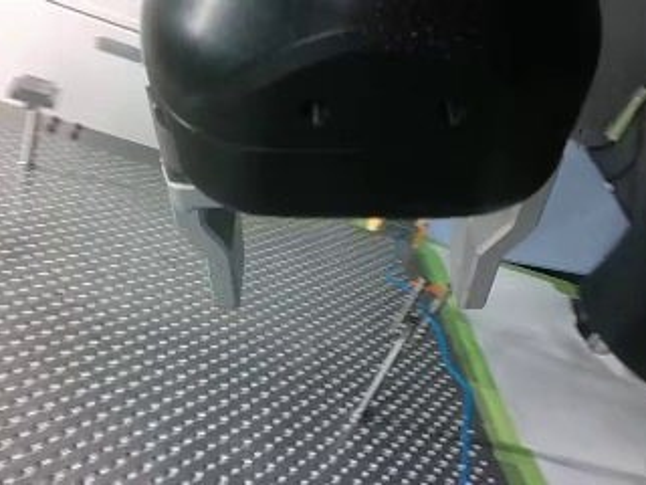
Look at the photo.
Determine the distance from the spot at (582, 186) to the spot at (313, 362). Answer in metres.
0.917 metres

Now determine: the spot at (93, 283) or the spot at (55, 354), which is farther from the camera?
the spot at (93, 283)

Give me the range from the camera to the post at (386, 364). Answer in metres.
0.564 metres

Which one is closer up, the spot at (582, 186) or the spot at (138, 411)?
the spot at (138, 411)

